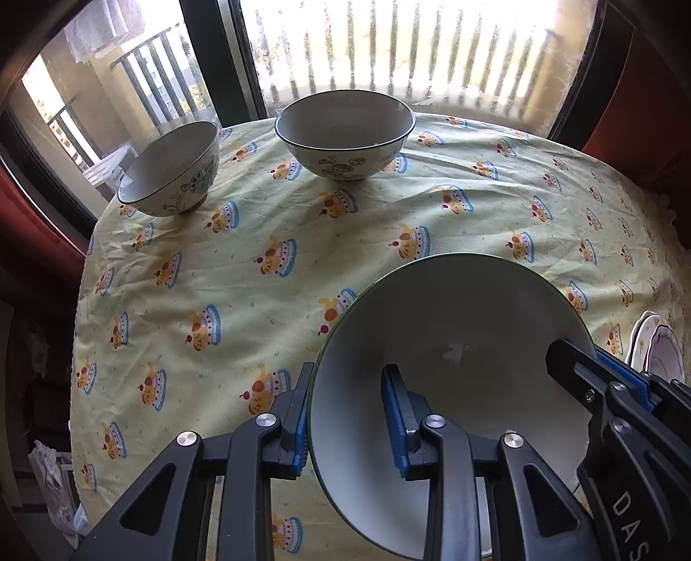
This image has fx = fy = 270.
1. which one is more distant the point at 238,157 or the point at 341,107
The point at 238,157
2. Could you estimate how far the point at 481,322 is from the camera? A rough figure will do.
About 0.11 metres
3. Give the range difference of the point at 216,97 relative to the point at 131,403. A rough figure will do.
About 0.18 metres
